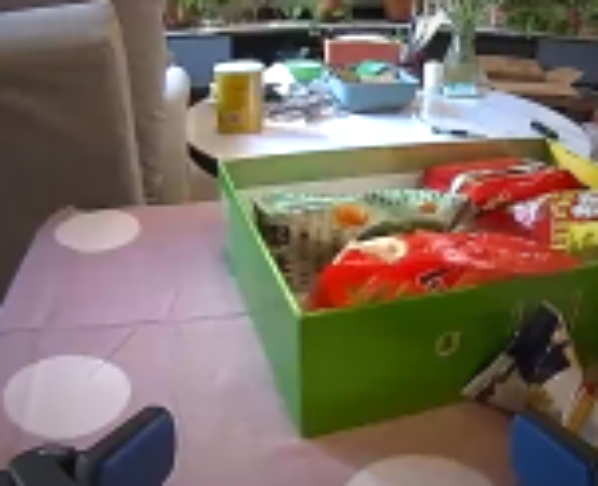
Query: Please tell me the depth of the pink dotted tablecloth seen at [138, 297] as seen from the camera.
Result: Approximately 0.383 m.
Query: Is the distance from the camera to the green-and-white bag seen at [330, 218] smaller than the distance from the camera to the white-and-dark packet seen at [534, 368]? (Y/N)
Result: N.
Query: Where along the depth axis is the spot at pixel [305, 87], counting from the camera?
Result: Approximately 1.195 m.
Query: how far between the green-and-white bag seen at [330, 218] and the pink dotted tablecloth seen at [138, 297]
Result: Approximately 0.135 m.
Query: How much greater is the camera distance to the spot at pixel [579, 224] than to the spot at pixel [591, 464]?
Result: Approximately 0.230 m.
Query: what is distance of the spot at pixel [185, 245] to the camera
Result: Approximately 0.446 m.
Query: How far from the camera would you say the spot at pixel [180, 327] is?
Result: Approximately 0.355 m.
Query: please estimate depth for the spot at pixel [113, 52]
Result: Approximately 0.502 m.
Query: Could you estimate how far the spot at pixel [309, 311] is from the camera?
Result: Approximately 0.247 m.
